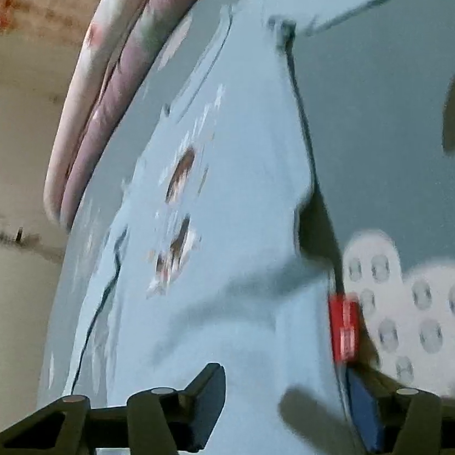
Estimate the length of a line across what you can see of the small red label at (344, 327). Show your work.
Real size ≈ 2.7 cm
Edge pixels: (344, 295), (344, 362)
Apparent size = 362 - 295 = 67 px
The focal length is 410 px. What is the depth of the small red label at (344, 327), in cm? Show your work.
Distance = focal length · real size / apparent size = 410 · 2.7 / 67 = 16.5 cm
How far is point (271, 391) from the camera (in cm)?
18.6
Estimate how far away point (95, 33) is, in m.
0.809
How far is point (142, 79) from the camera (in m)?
0.931
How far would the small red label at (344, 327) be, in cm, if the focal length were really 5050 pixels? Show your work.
Distance = focal length · real size / apparent size = 5050 · 2.7 / 67 = 203.5 cm
